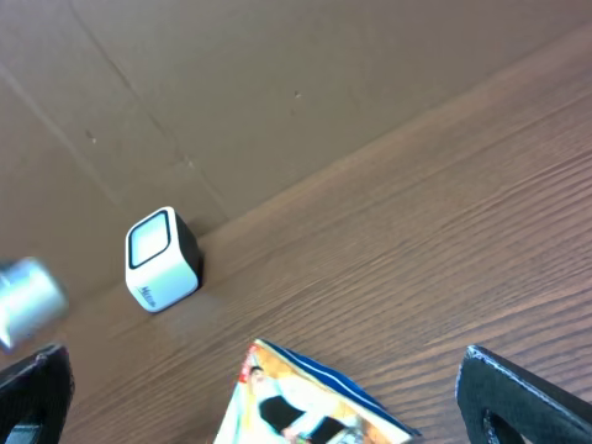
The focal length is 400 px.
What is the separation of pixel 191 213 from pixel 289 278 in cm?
27.7

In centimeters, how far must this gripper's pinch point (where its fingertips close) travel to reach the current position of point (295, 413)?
14.4

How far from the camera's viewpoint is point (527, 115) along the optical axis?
450 millimetres

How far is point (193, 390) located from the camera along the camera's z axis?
375 mm

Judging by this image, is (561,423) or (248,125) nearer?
(561,423)

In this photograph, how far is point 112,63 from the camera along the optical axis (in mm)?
532

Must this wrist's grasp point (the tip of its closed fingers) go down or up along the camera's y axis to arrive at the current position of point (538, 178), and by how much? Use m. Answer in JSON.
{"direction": "up", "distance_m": 0.073}

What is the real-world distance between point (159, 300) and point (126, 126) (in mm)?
262

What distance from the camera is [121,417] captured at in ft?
1.306

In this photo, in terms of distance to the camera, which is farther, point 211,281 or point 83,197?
point 83,197

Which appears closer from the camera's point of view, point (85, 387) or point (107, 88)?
point (85, 387)

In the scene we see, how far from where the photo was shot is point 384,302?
13.46 inches

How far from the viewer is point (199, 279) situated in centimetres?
52.4

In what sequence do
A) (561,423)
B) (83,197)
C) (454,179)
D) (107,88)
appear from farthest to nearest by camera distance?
(83,197) → (107,88) → (454,179) → (561,423)

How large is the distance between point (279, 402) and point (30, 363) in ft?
0.576

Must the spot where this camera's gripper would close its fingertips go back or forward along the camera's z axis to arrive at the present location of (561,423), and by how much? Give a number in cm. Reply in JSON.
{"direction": "back", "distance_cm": 2.8}

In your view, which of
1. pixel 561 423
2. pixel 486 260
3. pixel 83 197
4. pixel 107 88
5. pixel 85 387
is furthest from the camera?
pixel 83 197

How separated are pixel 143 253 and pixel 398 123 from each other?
0.408 metres

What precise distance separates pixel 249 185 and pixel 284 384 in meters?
0.426

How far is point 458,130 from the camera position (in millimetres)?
501

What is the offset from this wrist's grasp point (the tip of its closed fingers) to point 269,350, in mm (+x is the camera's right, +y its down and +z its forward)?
(-10, 53, 178)

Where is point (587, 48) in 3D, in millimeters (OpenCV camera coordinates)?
(340, -203, 494)

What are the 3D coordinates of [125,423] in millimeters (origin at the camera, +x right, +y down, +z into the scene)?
(-171, 202, 386)

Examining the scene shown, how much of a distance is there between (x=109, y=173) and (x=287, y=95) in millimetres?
304

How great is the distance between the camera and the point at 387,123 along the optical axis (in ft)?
1.954

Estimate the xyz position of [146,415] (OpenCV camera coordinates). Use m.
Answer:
(-0.148, 0.190, 0.382)

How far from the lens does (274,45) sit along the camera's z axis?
0.535 m
